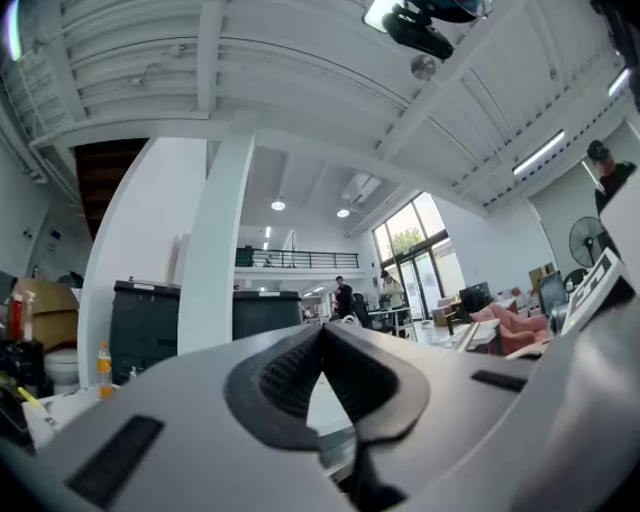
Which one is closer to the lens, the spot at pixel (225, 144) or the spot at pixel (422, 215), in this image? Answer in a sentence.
Pretty sure it's the spot at pixel (225, 144).
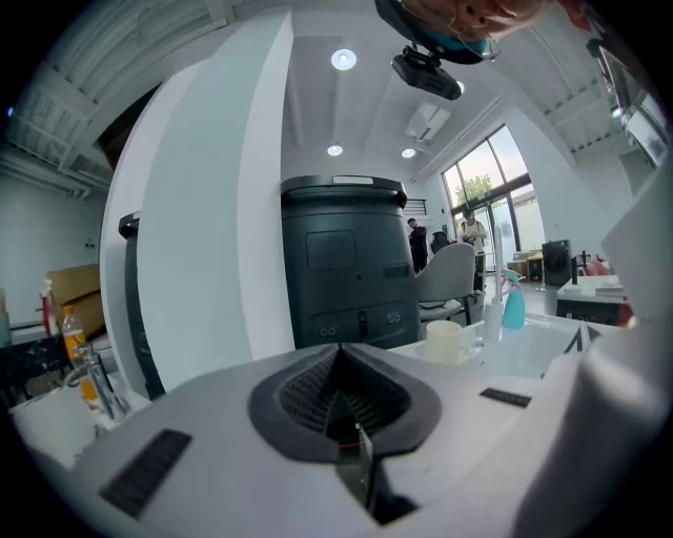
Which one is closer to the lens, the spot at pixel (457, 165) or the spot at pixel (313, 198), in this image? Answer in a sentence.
Pretty sure it's the spot at pixel (313, 198).
